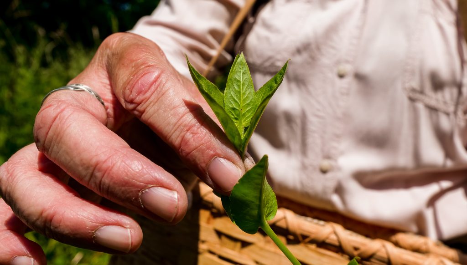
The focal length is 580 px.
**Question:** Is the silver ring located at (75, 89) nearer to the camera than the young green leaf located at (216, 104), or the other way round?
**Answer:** young green leaf

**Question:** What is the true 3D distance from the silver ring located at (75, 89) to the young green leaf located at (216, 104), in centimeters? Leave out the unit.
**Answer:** 8.4

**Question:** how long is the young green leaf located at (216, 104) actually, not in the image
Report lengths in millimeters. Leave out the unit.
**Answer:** 31

